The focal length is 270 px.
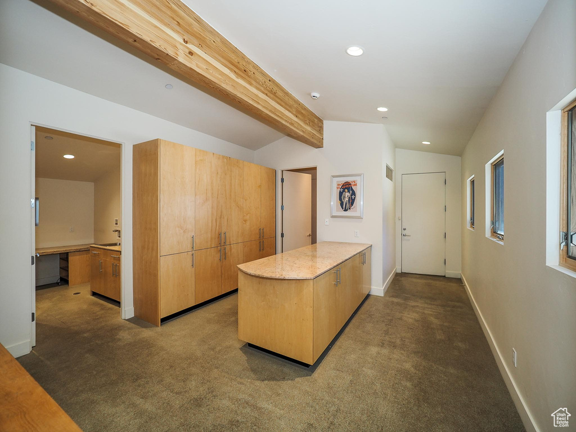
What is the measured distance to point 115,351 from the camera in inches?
99.5

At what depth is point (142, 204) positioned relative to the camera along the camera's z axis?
3.23 m

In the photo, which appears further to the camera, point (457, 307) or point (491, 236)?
point (457, 307)

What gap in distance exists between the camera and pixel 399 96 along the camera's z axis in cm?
289

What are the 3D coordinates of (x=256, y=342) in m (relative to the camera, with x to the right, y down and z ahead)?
(-0.30, 1.18, 2.47)

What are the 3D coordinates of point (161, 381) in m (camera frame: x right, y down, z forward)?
(-1.01, 1.31, 2.10)

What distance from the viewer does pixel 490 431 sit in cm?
161

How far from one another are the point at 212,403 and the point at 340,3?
2.79 meters

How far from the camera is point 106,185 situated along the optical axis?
520 cm

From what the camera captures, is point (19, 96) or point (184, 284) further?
point (184, 284)

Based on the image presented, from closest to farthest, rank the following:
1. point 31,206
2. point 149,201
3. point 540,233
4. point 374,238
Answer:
point 540,233
point 31,206
point 149,201
point 374,238

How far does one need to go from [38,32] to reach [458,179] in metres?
6.24

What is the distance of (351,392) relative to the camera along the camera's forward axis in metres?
1.97

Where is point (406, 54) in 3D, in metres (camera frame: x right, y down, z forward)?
(0.93, -1.27, 2.08)

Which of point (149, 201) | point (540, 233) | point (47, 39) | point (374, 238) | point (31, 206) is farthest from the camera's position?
point (374, 238)

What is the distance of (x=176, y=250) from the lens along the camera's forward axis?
129 inches

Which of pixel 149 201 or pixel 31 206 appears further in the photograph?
pixel 149 201

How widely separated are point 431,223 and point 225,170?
425cm

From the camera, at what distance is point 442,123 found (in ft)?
11.4

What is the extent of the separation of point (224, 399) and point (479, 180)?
364cm

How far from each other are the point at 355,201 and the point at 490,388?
282 centimetres

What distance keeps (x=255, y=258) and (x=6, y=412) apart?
377cm

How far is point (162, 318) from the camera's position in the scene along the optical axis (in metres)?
3.17
